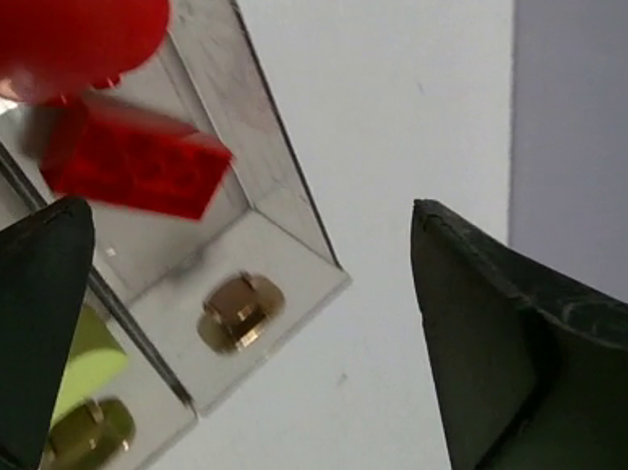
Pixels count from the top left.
lateral correction for the studded brick at (135, 159): left
the studded brick at (135, 159) approach-axis distance ahead of gripper: 5.3 centimetres
